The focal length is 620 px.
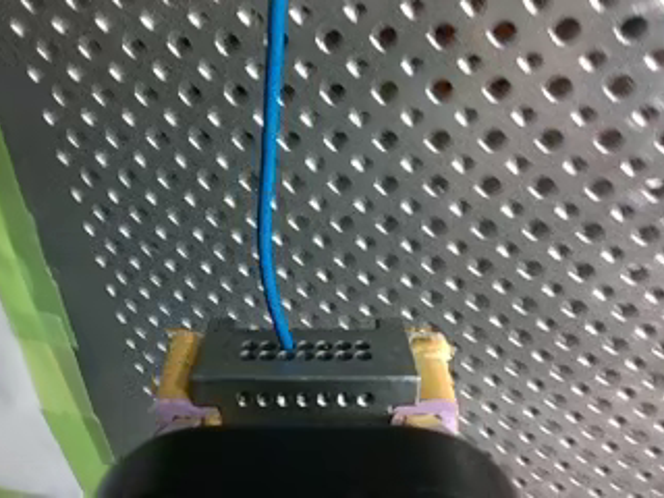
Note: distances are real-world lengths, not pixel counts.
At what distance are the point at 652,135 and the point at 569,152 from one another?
27 millimetres

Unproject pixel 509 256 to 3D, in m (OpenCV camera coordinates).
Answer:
(0.076, 0.003, 0.272)

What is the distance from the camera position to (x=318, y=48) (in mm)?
236

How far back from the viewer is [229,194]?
28.3cm

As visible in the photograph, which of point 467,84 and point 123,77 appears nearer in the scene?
point 467,84

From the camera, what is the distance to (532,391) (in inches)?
12.40

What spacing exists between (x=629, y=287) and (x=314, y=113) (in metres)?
0.15

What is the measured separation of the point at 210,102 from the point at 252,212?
55 millimetres

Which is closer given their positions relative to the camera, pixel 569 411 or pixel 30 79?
pixel 30 79

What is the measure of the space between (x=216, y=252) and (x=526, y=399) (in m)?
0.17

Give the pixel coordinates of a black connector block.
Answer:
[303,368]

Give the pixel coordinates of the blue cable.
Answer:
(272, 156)

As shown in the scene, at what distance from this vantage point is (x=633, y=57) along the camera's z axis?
0.22m

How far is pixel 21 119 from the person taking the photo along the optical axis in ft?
0.93

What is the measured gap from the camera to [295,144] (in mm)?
264

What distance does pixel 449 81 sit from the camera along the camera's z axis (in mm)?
235

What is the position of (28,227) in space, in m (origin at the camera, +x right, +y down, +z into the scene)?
(-0.160, -0.011, 0.322)

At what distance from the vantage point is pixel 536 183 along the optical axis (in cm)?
25.2

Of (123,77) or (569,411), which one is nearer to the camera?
(123,77)
